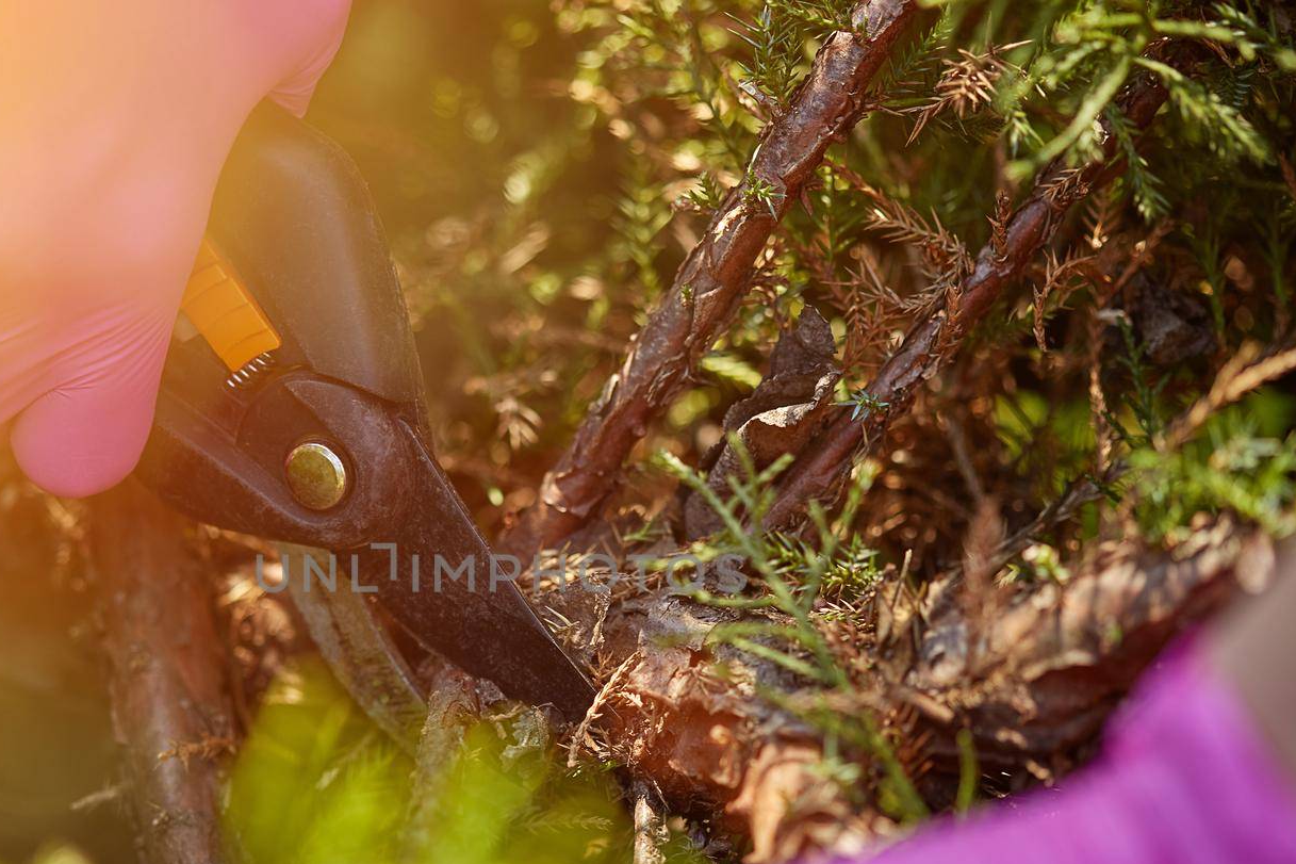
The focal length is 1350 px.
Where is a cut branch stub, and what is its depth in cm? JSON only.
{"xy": [772, 414], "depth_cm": 24.5}
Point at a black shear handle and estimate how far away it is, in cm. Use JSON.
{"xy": [317, 256], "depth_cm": 24.1}
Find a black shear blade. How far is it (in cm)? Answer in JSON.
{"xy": [465, 597], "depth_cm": 25.2}
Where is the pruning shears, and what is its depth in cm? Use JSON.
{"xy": [334, 412], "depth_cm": 24.3}
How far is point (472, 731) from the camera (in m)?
0.254
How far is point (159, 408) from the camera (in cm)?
25.5
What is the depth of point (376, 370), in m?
0.244
